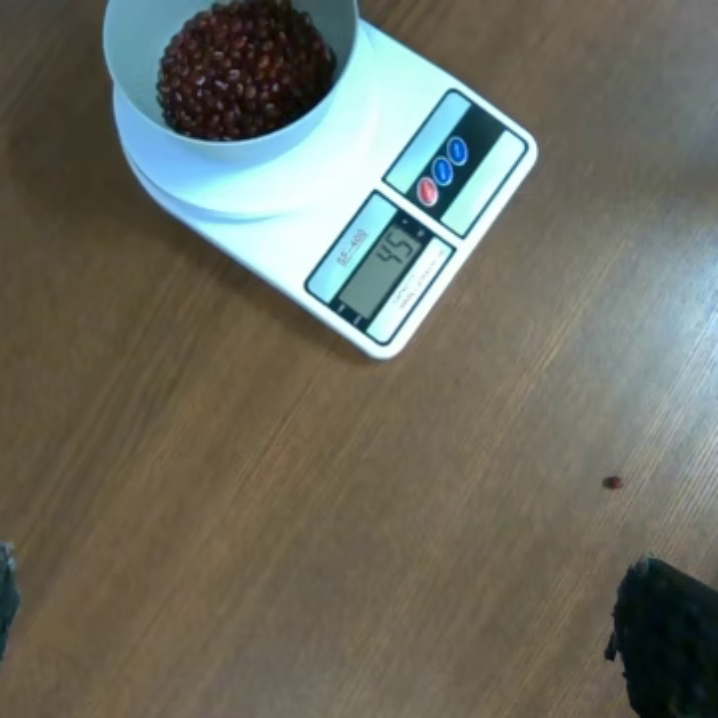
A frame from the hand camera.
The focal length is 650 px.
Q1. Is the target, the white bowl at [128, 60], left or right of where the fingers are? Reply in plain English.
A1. The side of the gripper that the white bowl at [128, 60] is on is the left.

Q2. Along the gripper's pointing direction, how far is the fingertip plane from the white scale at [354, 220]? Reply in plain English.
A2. In the gripper's forward direction, the gap from the tips to the white scale at [354, 220] measures 27.6 cm.

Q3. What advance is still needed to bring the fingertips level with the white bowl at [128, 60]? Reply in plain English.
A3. The white bowl at [128, 60] lies ahead of the gripper tips, along the gripper axis, by 27.7 cm.

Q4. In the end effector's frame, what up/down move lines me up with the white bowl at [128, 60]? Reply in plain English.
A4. The gripper's vertical error to the white bowl at [128, 60], expressed in its own frame, is 6.5 cm up.

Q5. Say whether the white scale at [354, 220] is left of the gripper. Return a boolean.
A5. false

